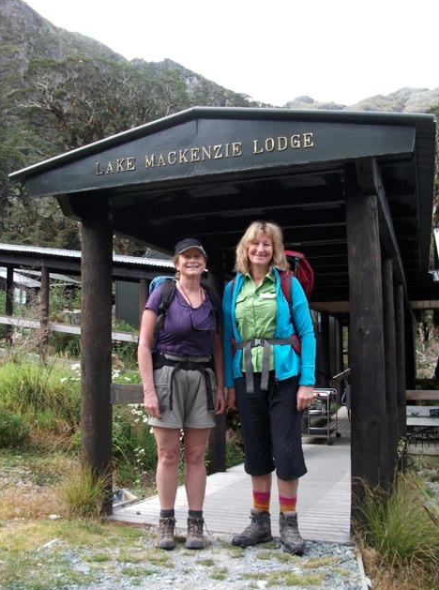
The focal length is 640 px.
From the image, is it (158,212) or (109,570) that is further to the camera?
(158,212)

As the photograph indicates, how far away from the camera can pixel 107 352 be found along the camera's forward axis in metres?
4.73

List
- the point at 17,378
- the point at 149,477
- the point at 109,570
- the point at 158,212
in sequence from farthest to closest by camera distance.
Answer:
the point at 17,378 > the point at 149,477 > the point at 158,212 > the point at 109,570

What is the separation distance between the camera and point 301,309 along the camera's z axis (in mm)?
3809

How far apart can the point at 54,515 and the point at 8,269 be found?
14122 mm

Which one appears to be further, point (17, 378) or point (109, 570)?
point (17, 378)

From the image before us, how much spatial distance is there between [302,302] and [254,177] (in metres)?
1.09

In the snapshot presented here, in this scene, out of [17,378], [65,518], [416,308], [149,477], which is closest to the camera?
[65,518]

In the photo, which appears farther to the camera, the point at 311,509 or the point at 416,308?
the point at 416,308

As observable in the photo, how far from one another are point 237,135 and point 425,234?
370 centimetres

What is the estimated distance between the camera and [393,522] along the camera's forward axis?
3474mm

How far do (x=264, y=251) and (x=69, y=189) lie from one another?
1.65 metres

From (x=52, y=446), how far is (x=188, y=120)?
4.43m

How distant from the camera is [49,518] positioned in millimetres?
4405

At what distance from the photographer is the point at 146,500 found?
199 inches

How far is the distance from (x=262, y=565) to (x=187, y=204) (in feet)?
10.3

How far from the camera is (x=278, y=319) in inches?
147

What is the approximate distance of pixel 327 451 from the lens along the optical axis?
915 cm

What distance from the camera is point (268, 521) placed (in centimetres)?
392

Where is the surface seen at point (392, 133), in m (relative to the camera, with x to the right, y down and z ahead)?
(1.02, -0.95, 3.73)

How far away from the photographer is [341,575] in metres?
3.26

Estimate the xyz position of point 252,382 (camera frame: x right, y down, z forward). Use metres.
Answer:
(0.20, 0.52, 3.75)

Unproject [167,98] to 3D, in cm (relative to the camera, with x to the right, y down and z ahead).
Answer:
(-309, -1162, 3766)
